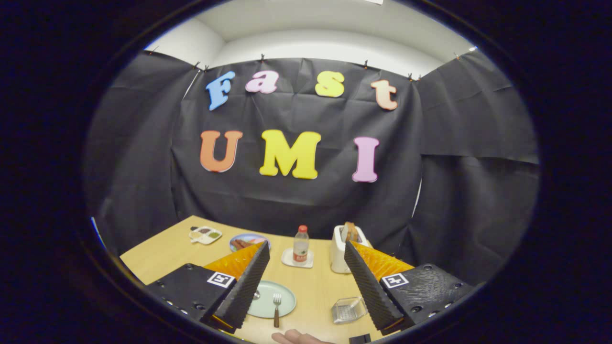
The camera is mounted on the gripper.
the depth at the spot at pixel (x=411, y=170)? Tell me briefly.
About 85.1 cm from the camera.
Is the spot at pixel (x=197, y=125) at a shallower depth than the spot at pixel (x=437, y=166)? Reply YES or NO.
NO
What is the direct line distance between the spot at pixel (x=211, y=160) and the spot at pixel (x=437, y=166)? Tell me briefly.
Somewhere around 143.1 cm.
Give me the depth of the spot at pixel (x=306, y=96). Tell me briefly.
The camera is 86.9 cm from the spot at pixel (x=306, y=96).
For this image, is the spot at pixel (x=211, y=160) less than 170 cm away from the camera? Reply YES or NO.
YES
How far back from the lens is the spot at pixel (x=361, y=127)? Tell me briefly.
I'd say 88.6 cm.
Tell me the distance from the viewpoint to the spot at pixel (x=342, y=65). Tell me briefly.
I'd estimate 84.7 cm.
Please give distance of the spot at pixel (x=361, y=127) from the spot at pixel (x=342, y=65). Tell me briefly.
The distance is about 61.8 cm.
